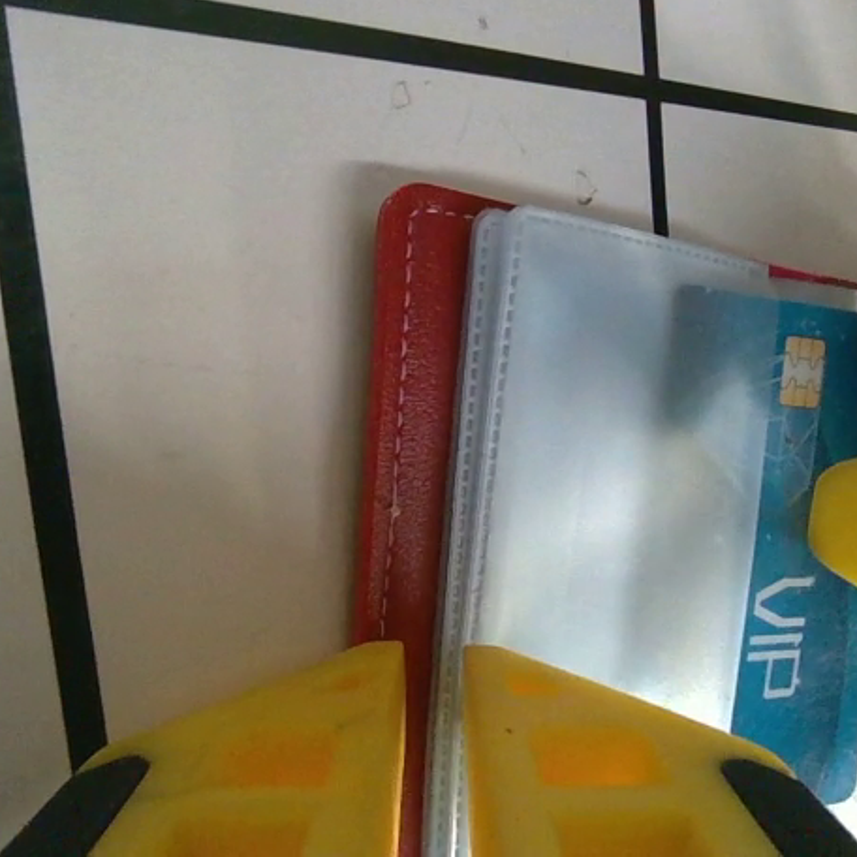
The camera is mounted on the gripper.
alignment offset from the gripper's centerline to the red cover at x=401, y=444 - 0.004 m left and 0.028 m up
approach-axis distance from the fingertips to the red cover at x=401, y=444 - 1 centimeter
